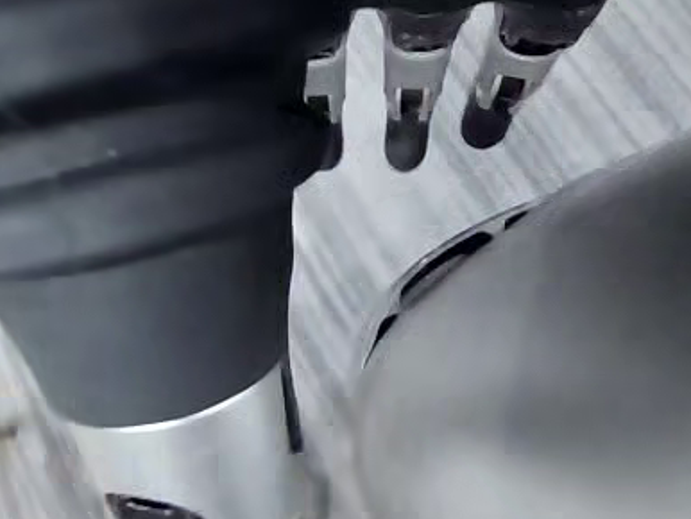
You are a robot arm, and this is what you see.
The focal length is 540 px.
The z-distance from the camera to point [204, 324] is 6.1 centimeters.
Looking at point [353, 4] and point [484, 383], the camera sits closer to point [353, 4].
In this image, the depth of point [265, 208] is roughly 6.0 centimeters.
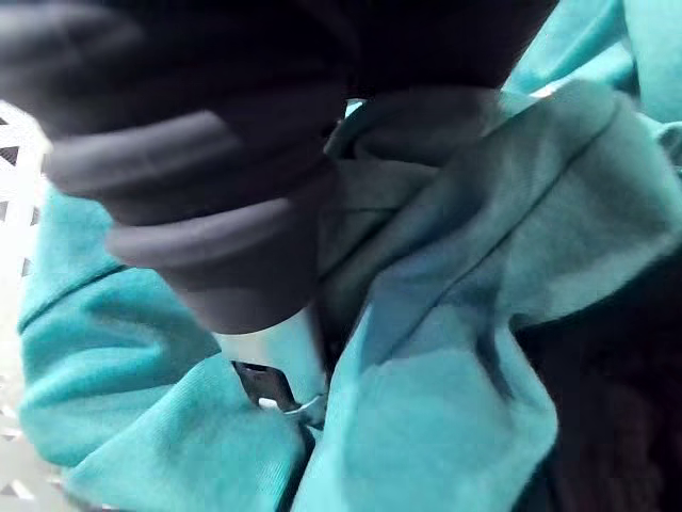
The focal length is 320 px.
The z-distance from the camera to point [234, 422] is 8.1 centimeters.
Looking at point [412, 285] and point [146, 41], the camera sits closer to point [146, 41].
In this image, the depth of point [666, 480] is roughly 8.1 centimeters.
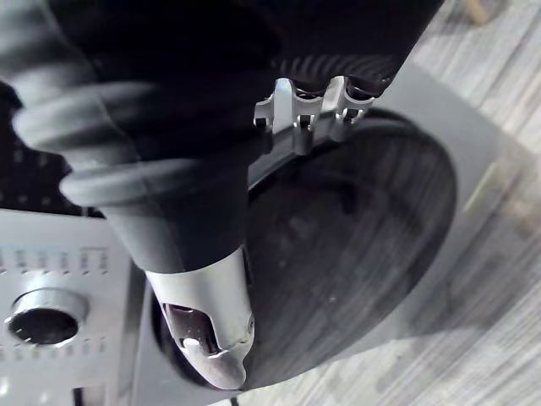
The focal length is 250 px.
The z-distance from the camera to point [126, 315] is 21.5 centimeters.
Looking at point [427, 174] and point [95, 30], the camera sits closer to point [95, 30].
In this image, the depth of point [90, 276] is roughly 19.0 centimeters.
